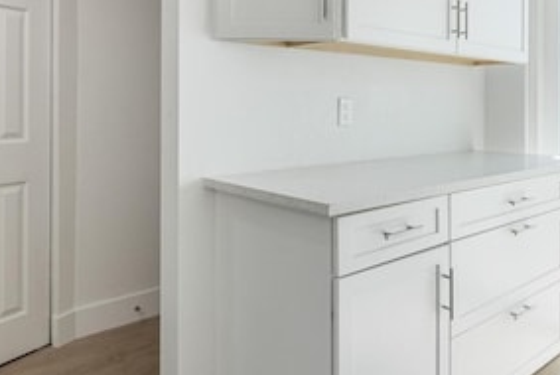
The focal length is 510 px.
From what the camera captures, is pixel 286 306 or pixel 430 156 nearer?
pixel 286 306

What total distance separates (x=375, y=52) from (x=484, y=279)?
37.1 inches

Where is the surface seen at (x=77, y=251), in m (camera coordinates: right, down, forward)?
(-0.94, 0.27, 2.79)

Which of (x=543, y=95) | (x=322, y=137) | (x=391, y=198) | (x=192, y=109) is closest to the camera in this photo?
(x=391, y=198)

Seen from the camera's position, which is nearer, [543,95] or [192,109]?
[192,109]

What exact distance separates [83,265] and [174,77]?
1473mm

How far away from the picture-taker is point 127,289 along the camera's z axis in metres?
2.96

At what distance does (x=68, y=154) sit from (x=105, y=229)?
16.9 inches

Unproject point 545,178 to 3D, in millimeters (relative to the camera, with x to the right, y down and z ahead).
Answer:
(1077, -33, 1919)

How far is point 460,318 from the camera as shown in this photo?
1647 mm

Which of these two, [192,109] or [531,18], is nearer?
[192,109]

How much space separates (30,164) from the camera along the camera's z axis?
257cm

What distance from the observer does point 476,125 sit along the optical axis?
2557mm

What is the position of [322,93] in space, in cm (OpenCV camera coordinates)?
(18, -38, 197)

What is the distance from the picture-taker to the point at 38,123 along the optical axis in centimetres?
256

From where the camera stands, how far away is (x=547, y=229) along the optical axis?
196 cm

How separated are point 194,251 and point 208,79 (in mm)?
557

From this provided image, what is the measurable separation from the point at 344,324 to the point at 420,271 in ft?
1.01

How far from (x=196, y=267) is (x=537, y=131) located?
1.77 metres

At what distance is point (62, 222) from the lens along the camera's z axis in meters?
2.70

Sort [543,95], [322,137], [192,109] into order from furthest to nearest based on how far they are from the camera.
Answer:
1. [543,95]
2. [322,137]
3. [192,109]

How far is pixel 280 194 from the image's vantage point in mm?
1425

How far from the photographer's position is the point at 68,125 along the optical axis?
265cm
